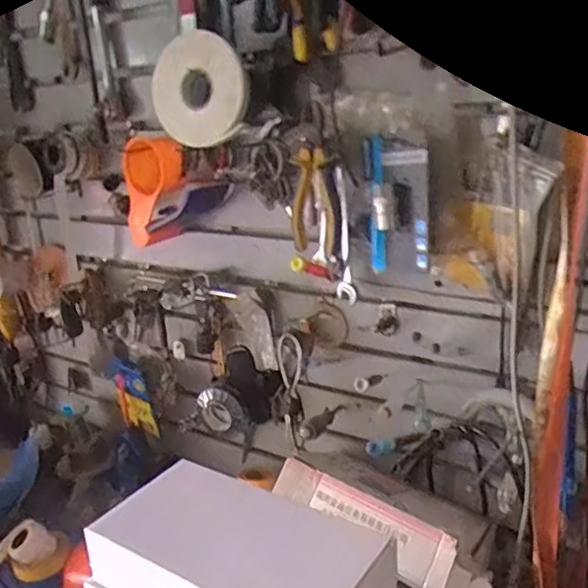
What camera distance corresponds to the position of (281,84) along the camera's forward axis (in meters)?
0.702

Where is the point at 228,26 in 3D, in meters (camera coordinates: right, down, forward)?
(-0.074, -0.303, 0.687)

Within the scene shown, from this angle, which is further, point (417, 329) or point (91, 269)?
point (91, 269)

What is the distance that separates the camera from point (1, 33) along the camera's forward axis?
844 mm

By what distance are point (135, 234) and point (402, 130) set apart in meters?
0.396

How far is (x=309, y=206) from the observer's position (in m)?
0.676

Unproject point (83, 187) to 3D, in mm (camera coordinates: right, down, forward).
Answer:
(-325, -164, 936)

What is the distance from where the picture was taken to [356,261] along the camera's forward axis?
70.4 centimetres

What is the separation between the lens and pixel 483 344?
0.661 m

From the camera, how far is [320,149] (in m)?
0.612

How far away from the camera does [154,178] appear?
2.520 feet

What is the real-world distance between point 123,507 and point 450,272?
1.301 ft

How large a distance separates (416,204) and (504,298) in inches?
4.91

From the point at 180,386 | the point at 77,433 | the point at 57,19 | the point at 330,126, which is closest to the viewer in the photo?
the point at 330,126

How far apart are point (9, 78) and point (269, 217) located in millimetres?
466

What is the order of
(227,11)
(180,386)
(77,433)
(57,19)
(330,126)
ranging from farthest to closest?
(77,433), (180,386), (57,19), (227,11), (330,126)

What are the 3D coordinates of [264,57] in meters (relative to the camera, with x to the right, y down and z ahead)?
(-0.035, -0.281, 0.721)

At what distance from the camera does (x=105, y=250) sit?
0.980 meters

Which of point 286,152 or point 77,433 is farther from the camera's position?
point 77,433

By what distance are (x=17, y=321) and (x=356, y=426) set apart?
707 mm

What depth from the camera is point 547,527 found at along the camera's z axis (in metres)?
0.567

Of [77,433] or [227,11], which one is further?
[77,433]

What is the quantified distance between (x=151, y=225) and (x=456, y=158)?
417 millimetres
